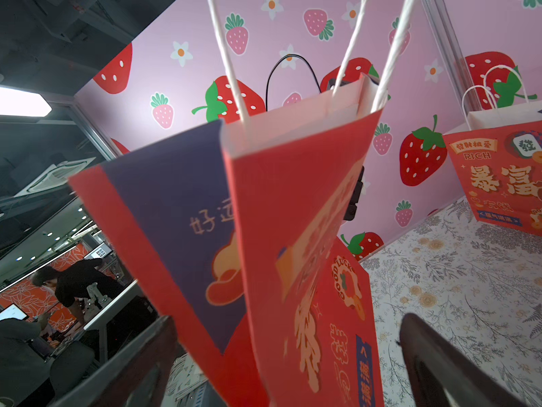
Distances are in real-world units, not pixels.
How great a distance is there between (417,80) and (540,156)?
39.9 cm

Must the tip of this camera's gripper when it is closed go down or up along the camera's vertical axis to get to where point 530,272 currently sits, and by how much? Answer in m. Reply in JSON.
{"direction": "down", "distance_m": 0.086}

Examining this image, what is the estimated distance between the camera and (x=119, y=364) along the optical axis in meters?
0.07

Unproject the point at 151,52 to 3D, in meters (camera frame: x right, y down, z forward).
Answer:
(-0.344, -0.410, 0.683)

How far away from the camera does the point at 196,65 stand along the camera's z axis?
0.69 m

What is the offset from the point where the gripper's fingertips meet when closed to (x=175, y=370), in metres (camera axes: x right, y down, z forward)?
(-0.393, 0.584, 0.872)

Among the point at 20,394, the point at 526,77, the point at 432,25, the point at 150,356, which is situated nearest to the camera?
the point at 150,356

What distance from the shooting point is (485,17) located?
0.53 metres

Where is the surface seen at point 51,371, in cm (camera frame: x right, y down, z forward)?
(-165.5, 118.7, 187.4)

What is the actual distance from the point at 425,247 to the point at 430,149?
0.32 meters

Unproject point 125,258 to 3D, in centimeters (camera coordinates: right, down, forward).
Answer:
(-5.2, 1.8, 8.6)

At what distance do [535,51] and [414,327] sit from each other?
2.526 ft

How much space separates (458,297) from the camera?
1.638 ft

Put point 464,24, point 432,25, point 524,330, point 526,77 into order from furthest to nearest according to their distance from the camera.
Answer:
point 432,25 → point 464,24 → point 526,77 → point 524,330

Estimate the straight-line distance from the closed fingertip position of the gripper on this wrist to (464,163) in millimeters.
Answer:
684

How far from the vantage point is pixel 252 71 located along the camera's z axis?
68.9 cm

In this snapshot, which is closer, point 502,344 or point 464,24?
point 502,344

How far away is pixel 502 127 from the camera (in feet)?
1.41

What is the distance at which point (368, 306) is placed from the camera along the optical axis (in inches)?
9.65

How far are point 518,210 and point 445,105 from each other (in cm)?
37.4

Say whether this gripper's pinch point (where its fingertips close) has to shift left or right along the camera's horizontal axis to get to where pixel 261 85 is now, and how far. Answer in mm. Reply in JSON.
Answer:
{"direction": "left", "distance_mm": 35}

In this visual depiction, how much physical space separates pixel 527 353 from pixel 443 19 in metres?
0.78

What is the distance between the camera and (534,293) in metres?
0.41

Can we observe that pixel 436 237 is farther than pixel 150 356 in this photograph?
Yes

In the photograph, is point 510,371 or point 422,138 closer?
point 510,371

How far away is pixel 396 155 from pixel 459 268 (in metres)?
0.37

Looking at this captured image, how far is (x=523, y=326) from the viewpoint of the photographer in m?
0.39
